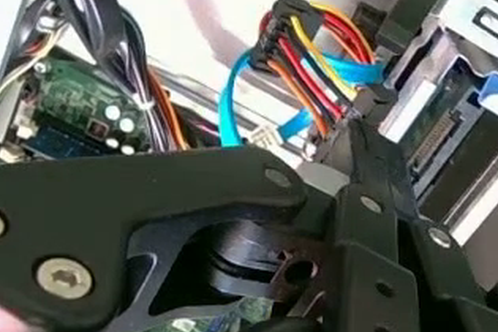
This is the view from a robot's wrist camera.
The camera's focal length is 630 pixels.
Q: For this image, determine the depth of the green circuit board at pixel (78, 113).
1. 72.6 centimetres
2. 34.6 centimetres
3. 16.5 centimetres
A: 2. 34.6 centimetres
